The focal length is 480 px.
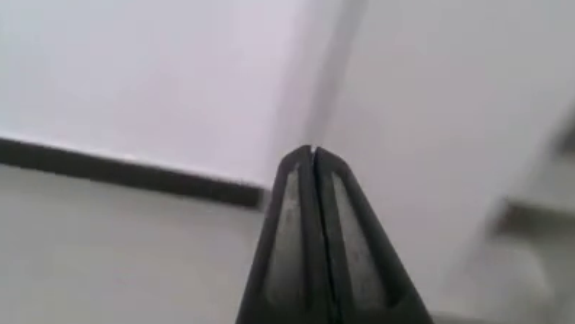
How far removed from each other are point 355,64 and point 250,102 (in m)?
0.357

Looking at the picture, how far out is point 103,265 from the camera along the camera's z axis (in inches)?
30.09

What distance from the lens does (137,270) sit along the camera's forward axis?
0.769 metres

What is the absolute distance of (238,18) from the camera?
657 millimetres

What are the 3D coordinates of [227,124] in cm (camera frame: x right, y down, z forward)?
(-9.9, -6.2, 77.6)

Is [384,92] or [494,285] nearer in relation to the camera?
[384,92]

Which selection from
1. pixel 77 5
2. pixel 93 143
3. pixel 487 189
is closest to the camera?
pixel 487 189

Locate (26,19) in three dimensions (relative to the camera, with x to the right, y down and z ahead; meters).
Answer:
(-0.372, -0.203, 0.672)

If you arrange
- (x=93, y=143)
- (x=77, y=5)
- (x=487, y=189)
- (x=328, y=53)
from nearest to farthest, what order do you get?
(x=328, y=53) < (x=487, y=189) < (x=77, y=5) < (x=93, y=143)

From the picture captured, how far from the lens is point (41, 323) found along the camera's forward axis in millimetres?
681

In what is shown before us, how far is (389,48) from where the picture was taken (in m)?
0.399

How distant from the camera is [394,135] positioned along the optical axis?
0.463 meters

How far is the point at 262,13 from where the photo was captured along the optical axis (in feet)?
2.140

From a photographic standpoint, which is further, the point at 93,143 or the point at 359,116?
the point at 93,143

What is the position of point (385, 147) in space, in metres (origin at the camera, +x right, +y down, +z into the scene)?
(0.097, -0.014, 0.474)

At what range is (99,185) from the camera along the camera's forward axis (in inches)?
33.91

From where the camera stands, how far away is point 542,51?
1.311 ft

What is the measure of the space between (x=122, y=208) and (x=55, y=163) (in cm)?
14.6

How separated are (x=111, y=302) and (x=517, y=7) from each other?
2.183 feet

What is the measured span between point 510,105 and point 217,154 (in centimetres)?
50.6

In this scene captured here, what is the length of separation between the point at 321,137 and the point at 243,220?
44.6 centimetres

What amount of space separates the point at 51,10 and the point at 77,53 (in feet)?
0.220

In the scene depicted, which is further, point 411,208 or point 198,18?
point 198,18
